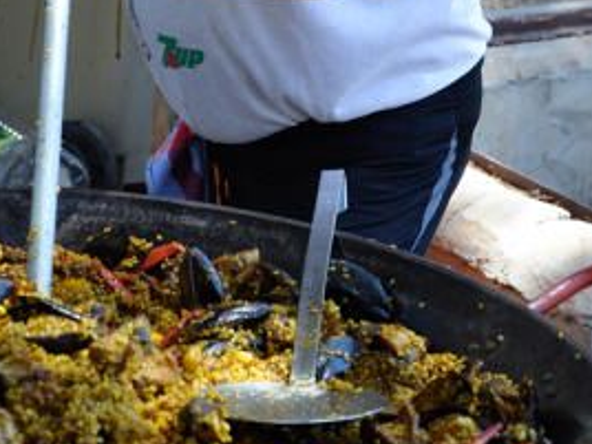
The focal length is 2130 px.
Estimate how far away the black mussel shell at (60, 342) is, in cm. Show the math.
Opposite edges: (32, 344), (91, 337)
Physical size ≈ 5.9 cm
Apparent size = sqrt((91 - 32)^2 + (344 - 337)^2) = 59 px
Depth = focal length * physical size / apparent size = 2130 * 5.9 / 59 = 213.0 cm
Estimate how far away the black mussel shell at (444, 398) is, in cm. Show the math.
Opposite edges: (411, 403), (469, 403)
Physical size ≈ 6.0 cm
Apparent size = 469 - 411 = 58 px
Depth = focal length * physical size / apparent size = 2130 * 6.0 / 58 = 220.3 cm
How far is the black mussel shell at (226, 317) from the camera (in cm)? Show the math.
Opposite edges: (190, 326), (273, 307)
Physical size ≈ 9.2 cm
Apparent size = sqrt((273 - 190)^2 + (326 - 307)^2) = 85 px
Depth = focal length * physical size / apparent size = 2130 * 9.2 / 85 = 230.5 cm
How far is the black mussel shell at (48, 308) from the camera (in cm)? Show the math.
Opposite edges: (11, 308), (82, 314)
Physical size ≈ 7.5 cm
Apparent size = sqrt((82 - 11)^2 + (314 - 308)^2) = 71 px
Depth = focal length * physical size / apparent size = 2130 * 7.5 / 71 = 225.0 cm
